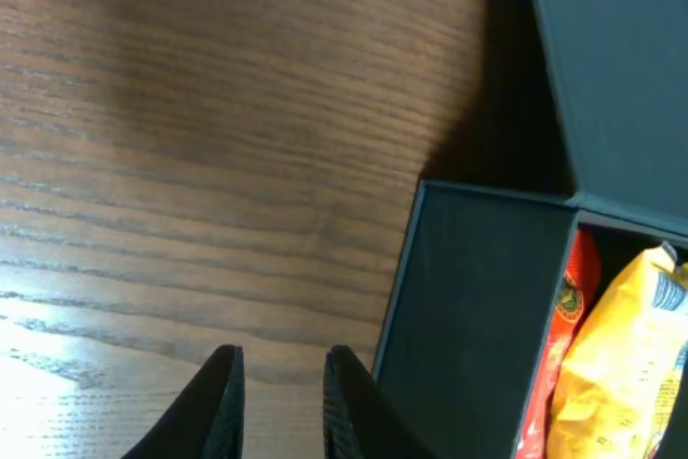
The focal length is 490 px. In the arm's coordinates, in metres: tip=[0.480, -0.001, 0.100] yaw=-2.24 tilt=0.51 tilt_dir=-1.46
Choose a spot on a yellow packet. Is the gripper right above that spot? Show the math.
Yellow packet: at (637, 326)
Going straight down, the gripper lands at: (177, 254)
Error right in the picture ≈ 0.205 m
Error up in the picture ≈ -0.038 m
Picture right, in the arm's axes = (cos(yaw), sin(yaw)) = (cos(-2.24), sin(-2.24)) = (-0.620, -0.784)
Picture up, in the arm's axes = (-sin(yaw), cos(yaw)) = (0.784, -0.620)
Move = error right · picture right + error up · picture up = 0.205 · (-0.620, -0.784) + (-0.038) · (0.784, -0.620) = (-0.157, -0.137) m
New position = tip + move = (0.480, -0.001) + (-0.157, -0.137) = (0.323, -0.138) m
Distance to move = √((-0.157)² + (-0.137)²) = 0.208 m
Lined up (within 0.02 m)? 0.208 ≥ 0.02, so no
